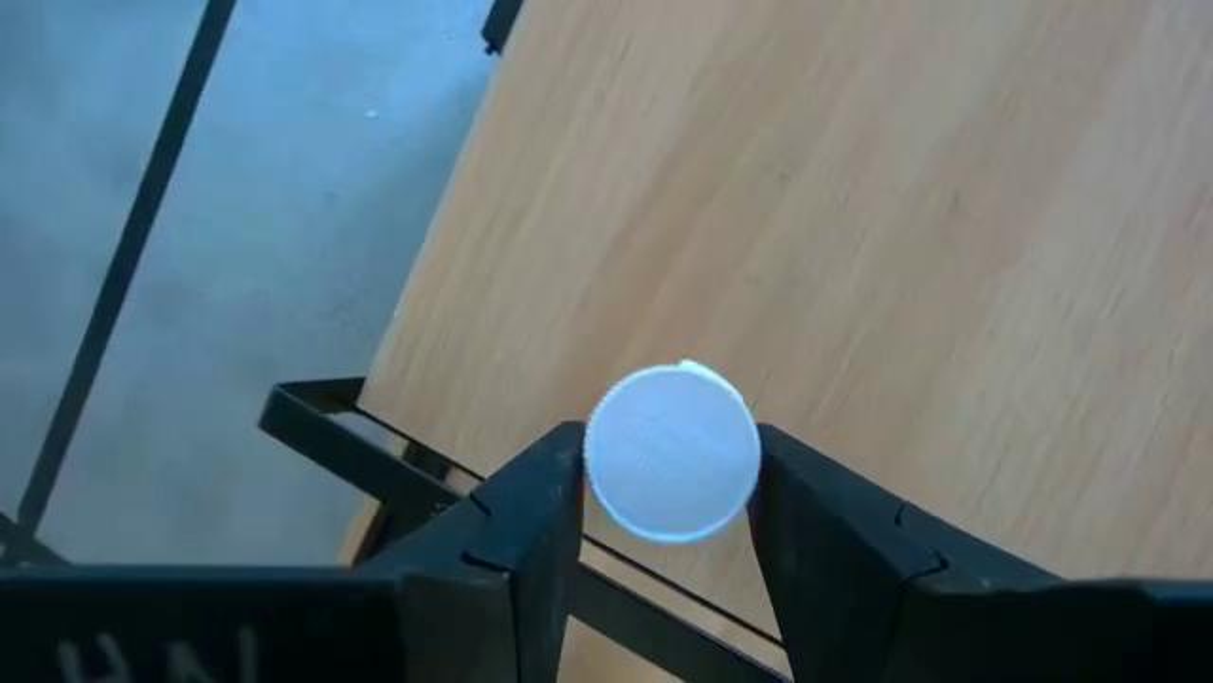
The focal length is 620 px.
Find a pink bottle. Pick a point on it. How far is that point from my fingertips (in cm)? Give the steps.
Where the fingertips would meet: pixel (668, 454), depth ≈ 11.0 cm
Pink bottle: pixel (671, 452), depth ≈ 9.5 cm
Ahead = object depth − fingertip depth = 9.5 − 11.0 = -1.5 cm
Right of the fingertips ≈ -0.1 cm
Down from the fingertips ≈ -0.3 cm
Straight-line distance = √(ahead² + right² + down²) = √((-1.5)² + (-0.1)² + (-0.3)²) = 1.5 cm
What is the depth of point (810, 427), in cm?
14.4
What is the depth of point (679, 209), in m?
0.15
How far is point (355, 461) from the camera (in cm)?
13.6
